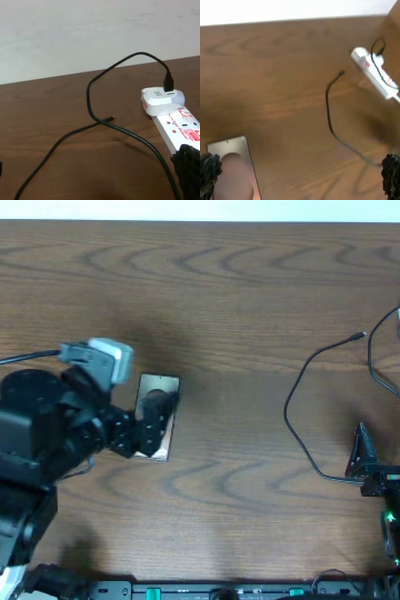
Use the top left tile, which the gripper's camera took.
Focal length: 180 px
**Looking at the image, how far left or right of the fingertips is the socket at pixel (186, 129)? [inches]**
6.6 in to the right or so.

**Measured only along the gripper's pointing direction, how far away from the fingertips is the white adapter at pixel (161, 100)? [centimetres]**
Still 21.7 cm.

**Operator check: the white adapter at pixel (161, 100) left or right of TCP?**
Confirmed: right.

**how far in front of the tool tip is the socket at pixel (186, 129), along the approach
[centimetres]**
Estimated 17.1 cm.

